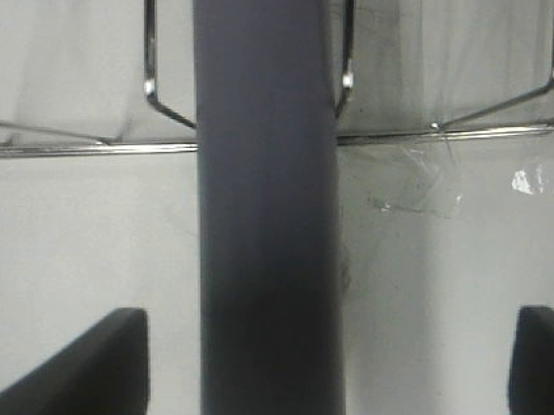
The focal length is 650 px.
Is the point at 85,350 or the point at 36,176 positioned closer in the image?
the point at 85,350

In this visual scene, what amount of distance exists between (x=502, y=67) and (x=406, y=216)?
6.2cm

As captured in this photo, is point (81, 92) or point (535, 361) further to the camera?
point (81, 92)

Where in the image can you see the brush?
(267,220)

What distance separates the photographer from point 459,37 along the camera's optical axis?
22.1 cm

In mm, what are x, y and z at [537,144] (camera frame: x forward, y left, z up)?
(224, -92, 22)

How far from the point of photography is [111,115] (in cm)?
23.3

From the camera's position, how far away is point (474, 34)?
0.724 ft

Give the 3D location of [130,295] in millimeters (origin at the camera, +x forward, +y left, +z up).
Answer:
(239, 52, -31)

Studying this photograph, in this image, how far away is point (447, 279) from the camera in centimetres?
23.2

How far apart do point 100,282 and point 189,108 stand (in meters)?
0.07

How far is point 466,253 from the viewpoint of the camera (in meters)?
0.23

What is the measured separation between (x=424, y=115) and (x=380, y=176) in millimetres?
26

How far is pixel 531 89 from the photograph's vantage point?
0.727 ft

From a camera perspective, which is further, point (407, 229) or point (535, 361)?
point (407, 229)

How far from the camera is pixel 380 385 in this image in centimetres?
23.8

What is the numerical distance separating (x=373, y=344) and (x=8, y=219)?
13.6 centimetres

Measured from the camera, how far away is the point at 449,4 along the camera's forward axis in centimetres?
22.0
